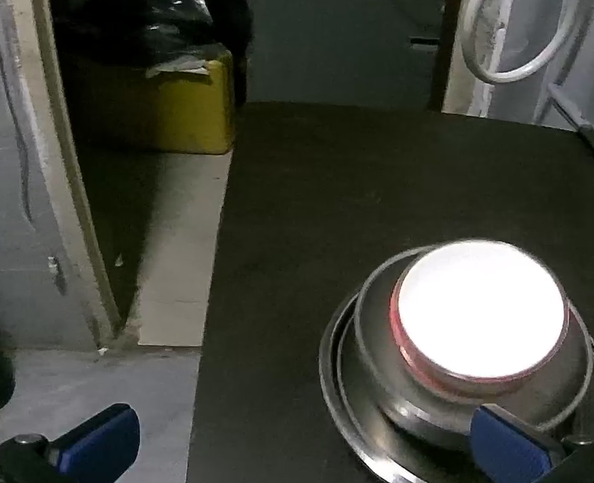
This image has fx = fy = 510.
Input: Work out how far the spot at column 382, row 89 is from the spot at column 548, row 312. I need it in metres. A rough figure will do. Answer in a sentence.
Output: The spot at column 382, row 89 and the spot at column 548, row 312 are 1.04 m apart.
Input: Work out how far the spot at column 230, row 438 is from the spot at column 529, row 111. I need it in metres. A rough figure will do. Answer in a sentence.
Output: The spot at column 230, row 438 and the spot at column 529, row 111 are 0.77 m apart.
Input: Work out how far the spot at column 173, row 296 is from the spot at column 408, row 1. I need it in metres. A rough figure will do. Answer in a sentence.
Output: The spot at column 173, row 296 and the spot at column 408, row 1 are 0.92 m apart.
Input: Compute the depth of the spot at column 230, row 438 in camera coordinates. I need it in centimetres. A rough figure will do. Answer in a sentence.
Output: Seen from the camera, the spot at column 230, row 438 lies at a depth of 25 cm.
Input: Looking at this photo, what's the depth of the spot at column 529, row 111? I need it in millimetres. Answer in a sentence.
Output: From the lens, the spot at column 529, row 111 is about 794 mm away.
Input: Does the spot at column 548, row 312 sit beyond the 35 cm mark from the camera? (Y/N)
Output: N
